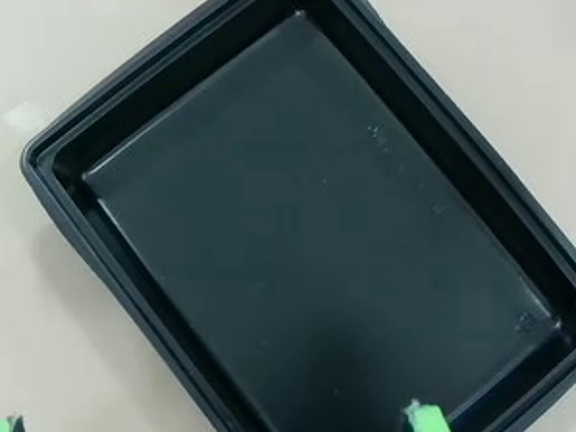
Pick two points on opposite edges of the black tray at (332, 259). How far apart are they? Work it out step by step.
Actual size ≈ 13.4 cm
Edge pixels: (172, 366), (472, 131)
Size in pixels = sqrt((472 - 172)^2 + (366 - 131)^2) = 381 px
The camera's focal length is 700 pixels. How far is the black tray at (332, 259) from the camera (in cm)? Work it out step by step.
Distance = focal length * actual size / size in pixels = 700 * 13.4 / 381 = 24.6 cm
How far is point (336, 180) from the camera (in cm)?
26.5
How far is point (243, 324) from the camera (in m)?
0.260
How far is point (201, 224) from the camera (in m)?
0.269
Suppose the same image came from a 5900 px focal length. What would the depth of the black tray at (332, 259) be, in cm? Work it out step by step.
Distance = focal length * actual size / size in pixels = 5900 * 13.4 / 381 = 207.5 cm
